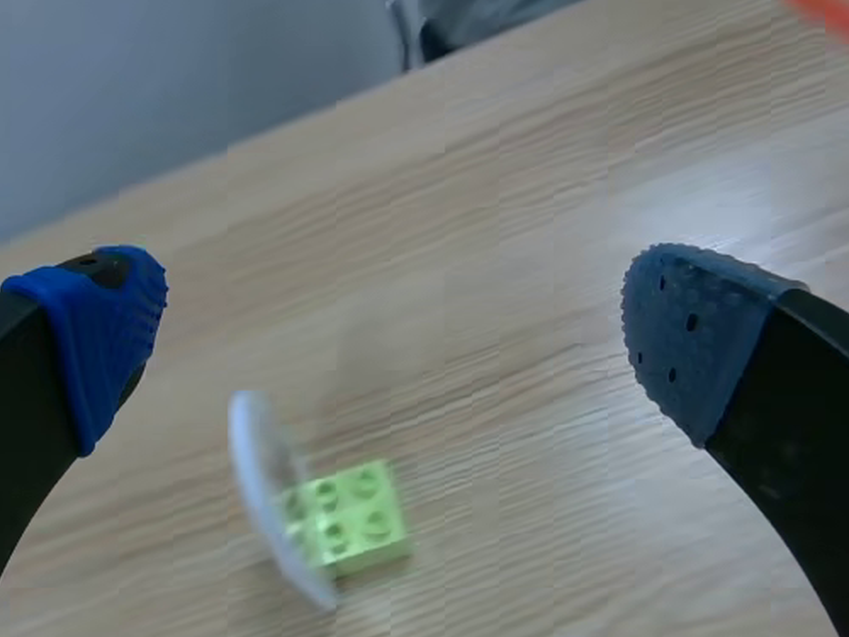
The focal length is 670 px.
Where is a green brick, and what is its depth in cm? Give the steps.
Location: (348, 507)
Opposite edges: (331, 476), (361, 570)
Apparent size = √((361 − 331)² + (570 − 476)²) = 99 px
Real size ≈ 3.6 cm
Depth = focal length × real size / apparent size = 670 × 3.6 / 99 = 24.4 cm
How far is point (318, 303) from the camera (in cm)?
34.3
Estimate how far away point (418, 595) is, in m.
0.25
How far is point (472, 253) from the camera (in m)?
0.33
